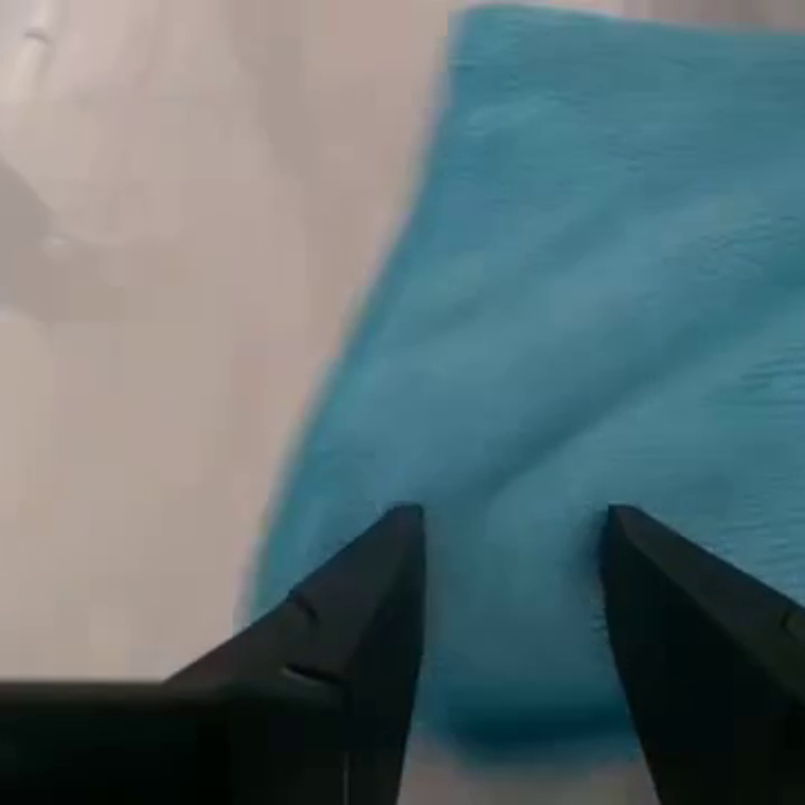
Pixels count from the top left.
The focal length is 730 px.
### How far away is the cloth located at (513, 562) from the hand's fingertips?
About 0.009 metres from the cloth located at (513, 562).

